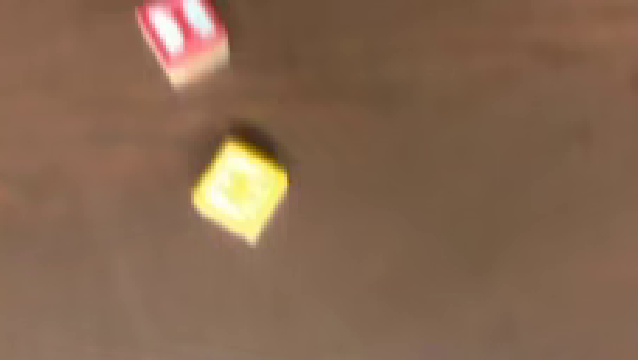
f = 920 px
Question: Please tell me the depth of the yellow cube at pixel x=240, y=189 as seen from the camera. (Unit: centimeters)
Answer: It's 38 centimeters away.

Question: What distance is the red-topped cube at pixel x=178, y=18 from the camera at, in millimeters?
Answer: It's about 393 millimeters away.

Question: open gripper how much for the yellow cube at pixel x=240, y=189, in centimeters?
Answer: I'd estimate 3 centimeters.

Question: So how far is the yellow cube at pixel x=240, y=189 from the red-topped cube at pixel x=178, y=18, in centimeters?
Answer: Straight line: 8 centimeters.

